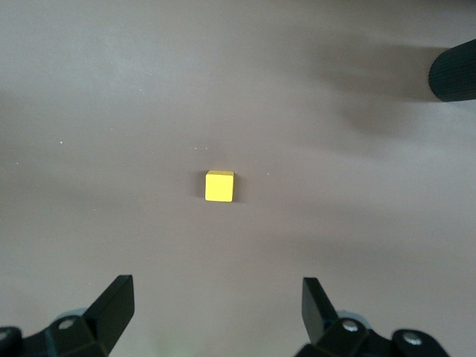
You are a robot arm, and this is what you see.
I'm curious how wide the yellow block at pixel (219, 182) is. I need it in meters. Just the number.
0.050

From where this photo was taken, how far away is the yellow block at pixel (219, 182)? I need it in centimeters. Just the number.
52.1

